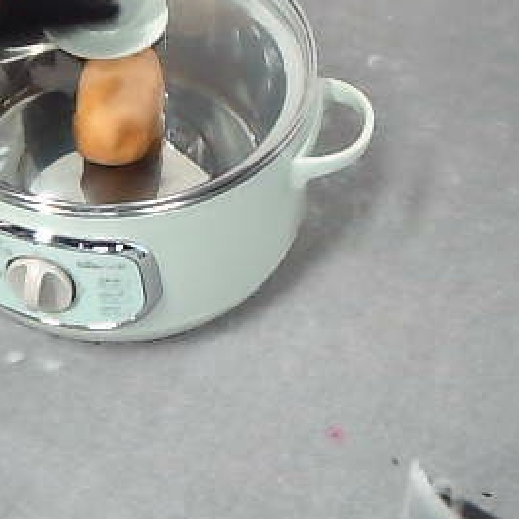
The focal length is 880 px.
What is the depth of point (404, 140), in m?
0.656
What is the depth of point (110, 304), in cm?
48.5
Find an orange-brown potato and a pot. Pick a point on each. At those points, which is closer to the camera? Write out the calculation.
Orange-brown potato: at (120, 89), depth ≈ 52.5 cm
Pot: at (81, 249), depth ≈ 45.4 cm
Comparison: 45.4 < 52.5
Answer: pot
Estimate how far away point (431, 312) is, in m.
0.569
